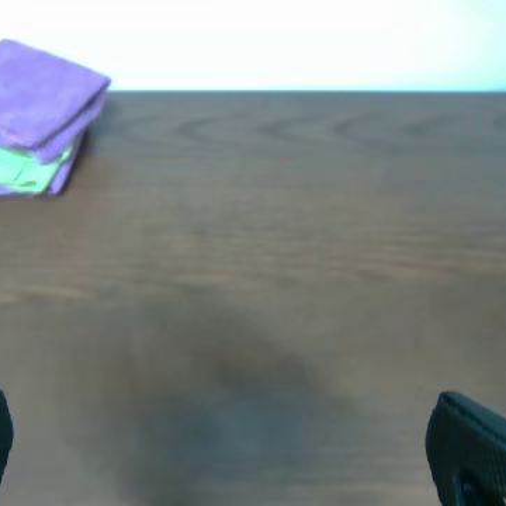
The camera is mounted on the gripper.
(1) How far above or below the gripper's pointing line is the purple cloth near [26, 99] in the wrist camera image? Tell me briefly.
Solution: Approximately 1.2 centimetres up.
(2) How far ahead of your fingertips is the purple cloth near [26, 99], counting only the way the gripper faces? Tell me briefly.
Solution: Still 39.5 centimetres.
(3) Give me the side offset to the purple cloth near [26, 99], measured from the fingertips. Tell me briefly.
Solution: Roughly 18.7 centimetres to the left.
